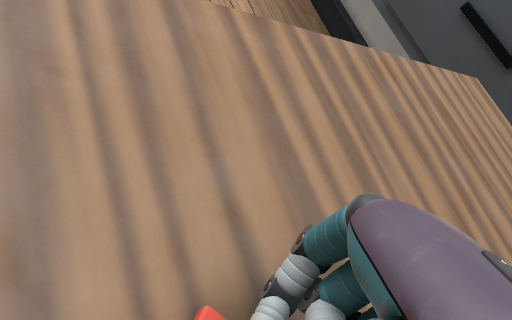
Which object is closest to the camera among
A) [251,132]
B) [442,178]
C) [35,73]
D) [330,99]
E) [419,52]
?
[35,73]

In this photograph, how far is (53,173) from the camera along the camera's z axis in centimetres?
17.1

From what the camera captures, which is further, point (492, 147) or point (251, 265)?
point (492, 147)

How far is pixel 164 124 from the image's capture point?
0.221 meters

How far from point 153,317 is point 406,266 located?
0.344 ft

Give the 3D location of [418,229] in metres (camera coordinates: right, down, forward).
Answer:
(0.043, 0.018, 0.110)

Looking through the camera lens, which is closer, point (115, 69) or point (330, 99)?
point (115, 69)

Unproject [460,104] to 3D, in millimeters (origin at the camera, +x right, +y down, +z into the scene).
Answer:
(257, -70, 524)

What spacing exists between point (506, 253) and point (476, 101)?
27.2cm

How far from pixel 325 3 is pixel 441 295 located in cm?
256.2

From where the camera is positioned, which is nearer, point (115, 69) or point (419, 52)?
point (115, 69)

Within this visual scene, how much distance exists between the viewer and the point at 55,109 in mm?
188

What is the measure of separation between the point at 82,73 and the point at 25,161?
0.198 ft

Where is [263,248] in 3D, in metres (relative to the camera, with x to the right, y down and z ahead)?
(0.004, 0.045, 0.213)

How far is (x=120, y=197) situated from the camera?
0.183 metres

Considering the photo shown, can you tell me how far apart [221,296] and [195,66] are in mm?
144

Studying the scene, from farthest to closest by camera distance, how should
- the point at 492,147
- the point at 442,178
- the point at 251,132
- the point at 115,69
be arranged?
the point at 492,147 → the point at 442,178 → the point at 251,132 → the point at 115,69

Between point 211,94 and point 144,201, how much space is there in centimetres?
9.3

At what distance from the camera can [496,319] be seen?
0.254ft

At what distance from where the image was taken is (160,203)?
19.3 centimetres

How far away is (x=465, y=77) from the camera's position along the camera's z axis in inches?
23.83

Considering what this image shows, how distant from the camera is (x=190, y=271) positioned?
0.599 ft

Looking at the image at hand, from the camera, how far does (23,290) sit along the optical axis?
142 mm
